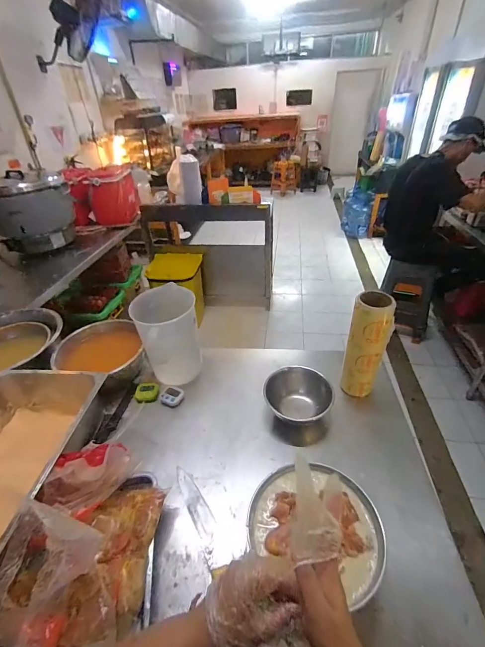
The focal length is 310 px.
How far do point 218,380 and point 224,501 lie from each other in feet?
1.238

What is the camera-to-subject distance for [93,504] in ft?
2.075

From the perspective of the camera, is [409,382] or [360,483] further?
[409,382]

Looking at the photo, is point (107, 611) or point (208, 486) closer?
point (107, 611)

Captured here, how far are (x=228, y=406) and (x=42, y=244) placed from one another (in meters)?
1.522

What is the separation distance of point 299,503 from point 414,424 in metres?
1.631

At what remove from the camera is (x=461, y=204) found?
1596 millimetres

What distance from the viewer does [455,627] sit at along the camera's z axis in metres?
0.516

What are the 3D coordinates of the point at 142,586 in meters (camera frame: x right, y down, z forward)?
(-0.181, 0.479, 0.562)

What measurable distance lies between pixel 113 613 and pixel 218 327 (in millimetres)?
2016

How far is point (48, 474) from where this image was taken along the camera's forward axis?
2.033 feet

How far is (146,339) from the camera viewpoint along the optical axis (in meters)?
0.865

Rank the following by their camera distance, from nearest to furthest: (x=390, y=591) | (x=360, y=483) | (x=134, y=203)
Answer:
(x=390, y=591) → (x=360, y=483) → (x=134, y=203)

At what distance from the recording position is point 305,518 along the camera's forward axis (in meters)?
0.375

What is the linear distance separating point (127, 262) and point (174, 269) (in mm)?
365

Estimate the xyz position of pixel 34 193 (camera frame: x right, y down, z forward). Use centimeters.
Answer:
(-109.4, -68.7, 162.5)

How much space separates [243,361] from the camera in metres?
1.063

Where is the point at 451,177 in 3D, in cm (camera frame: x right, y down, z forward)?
(117.6, -82.2, 173.3)

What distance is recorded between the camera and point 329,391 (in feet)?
2.758

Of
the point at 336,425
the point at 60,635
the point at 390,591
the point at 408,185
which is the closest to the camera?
the point at 60,635

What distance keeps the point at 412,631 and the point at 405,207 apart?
200.9 cm

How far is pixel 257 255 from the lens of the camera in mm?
2556

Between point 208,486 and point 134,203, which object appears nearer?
point 208,486
